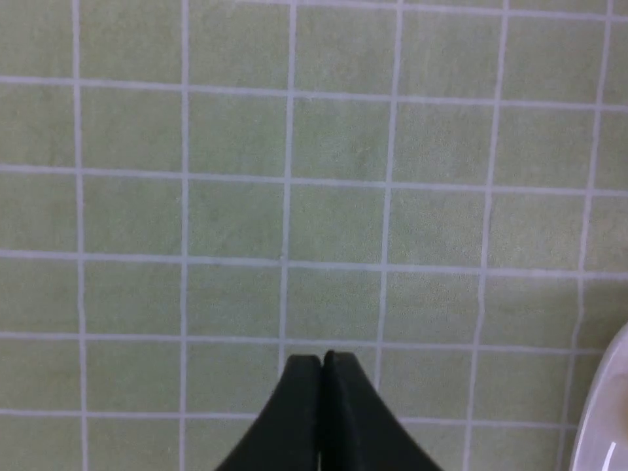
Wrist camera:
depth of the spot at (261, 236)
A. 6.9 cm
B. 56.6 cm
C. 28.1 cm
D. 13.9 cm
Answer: C
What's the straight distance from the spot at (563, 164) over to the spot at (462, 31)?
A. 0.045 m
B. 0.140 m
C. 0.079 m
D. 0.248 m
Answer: C
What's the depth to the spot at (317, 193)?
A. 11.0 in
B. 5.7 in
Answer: A
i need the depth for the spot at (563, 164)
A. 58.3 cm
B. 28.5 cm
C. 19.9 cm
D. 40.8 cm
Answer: B
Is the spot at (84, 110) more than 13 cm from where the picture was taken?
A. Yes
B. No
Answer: A
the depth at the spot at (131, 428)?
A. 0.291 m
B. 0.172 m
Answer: A
